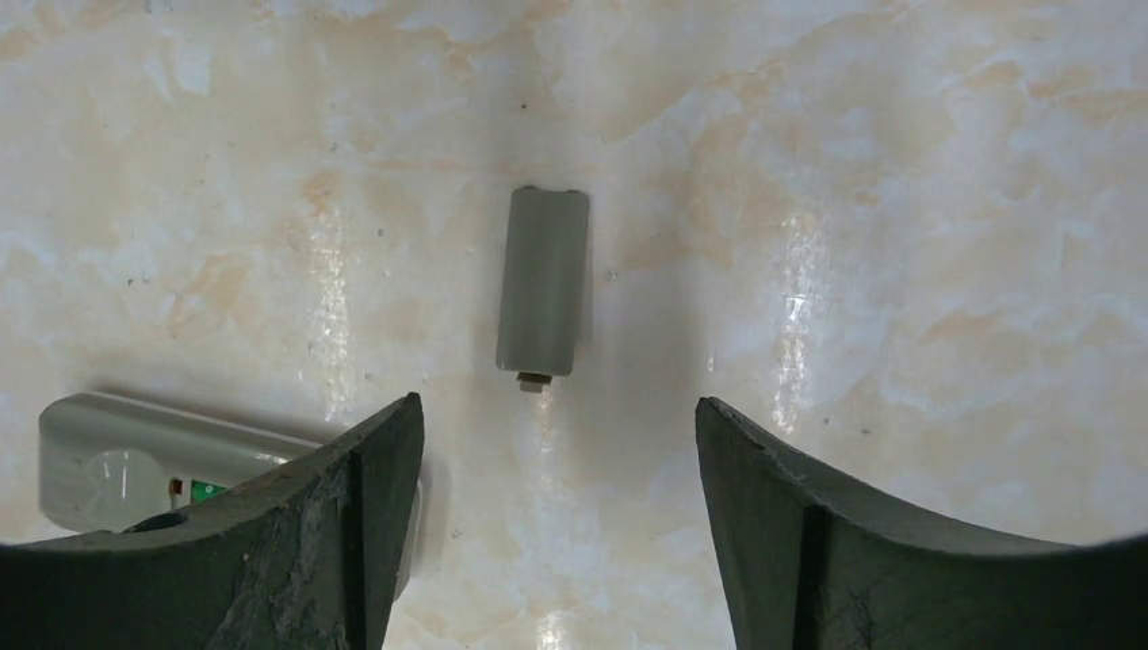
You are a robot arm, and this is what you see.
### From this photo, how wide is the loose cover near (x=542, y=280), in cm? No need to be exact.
around 3 cm

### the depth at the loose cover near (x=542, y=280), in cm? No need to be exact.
around 18 cm

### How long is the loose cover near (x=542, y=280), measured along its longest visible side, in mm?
around 64 mm

